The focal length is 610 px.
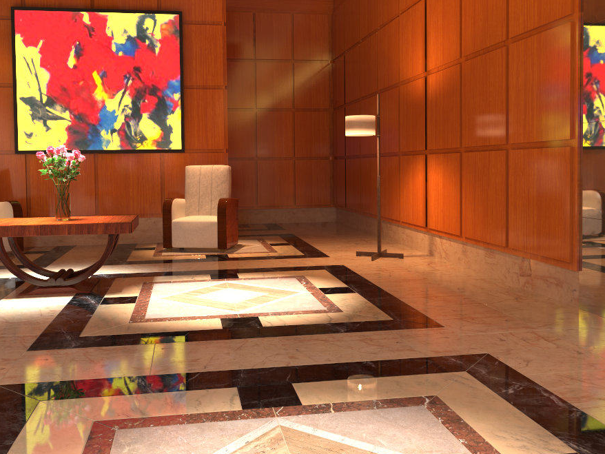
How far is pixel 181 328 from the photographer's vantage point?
11.8 feet

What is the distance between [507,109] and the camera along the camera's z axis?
4719 millimetres

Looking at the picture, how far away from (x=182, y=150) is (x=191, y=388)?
17.2 feet

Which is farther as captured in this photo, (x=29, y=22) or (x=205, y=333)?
(x=29, y=22)

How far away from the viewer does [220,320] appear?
3793 mm

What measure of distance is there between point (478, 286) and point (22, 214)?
486cm

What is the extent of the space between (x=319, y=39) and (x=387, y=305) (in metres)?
6.83

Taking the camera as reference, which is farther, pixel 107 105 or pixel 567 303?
pixel 107 105

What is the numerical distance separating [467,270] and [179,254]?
3.01 m

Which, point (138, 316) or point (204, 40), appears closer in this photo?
point (138, 316)

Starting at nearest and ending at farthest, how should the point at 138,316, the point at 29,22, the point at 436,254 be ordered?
the point at 138,316, the point at 436,254, the point at 29,22

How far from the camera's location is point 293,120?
394 inches

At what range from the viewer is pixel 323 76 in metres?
10.0

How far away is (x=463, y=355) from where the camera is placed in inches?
121

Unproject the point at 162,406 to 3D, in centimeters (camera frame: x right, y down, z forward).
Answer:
(-55, 71, 243)

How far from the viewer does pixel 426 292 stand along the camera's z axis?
15.0 ft

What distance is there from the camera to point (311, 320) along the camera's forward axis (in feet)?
12.4

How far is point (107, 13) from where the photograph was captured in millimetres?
7173

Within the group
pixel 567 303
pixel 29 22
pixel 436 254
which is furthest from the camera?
pixel 29 22

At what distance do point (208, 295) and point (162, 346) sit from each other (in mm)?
1286

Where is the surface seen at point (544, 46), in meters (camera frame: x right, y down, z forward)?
(1.66, -1.24, 4.18)

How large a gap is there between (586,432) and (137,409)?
1.64 metres

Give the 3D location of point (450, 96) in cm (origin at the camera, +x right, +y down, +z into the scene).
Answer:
(138, -122, 565)
